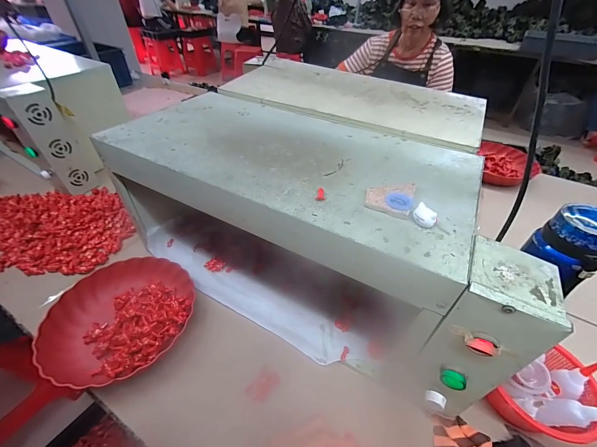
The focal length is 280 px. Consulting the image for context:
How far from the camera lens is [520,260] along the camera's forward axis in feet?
0.941

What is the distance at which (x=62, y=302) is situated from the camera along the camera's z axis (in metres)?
0.506

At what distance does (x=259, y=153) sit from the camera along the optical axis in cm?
42.6

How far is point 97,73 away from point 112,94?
0.062 m

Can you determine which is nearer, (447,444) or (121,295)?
(447,444)

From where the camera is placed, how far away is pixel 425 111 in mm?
593

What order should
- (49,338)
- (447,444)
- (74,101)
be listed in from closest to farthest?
(447,444)
(49,338)
(74,101)

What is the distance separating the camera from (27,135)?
0.655 metres

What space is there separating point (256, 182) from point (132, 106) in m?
1.200

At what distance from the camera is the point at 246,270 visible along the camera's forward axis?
592 mm

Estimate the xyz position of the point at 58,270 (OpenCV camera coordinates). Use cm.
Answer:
(-51.4, 10.0, 59.1)

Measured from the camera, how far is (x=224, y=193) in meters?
0.362

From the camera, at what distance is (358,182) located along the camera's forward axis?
380mm

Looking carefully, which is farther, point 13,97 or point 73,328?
point 13,97

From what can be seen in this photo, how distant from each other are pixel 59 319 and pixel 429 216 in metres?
0.616

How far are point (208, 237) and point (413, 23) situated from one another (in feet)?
3.323

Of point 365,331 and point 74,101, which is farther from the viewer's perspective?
point 74,101

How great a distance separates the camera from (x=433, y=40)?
3.498 ft

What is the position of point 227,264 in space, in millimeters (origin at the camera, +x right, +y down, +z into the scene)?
(-155, 91, 605)

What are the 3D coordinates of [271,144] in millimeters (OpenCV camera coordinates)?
(-44, -130, 451)

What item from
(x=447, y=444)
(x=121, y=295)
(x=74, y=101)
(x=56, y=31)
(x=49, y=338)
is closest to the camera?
(x=447, y=444)

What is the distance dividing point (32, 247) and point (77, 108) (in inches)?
14.78

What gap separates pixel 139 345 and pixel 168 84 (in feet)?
4.726
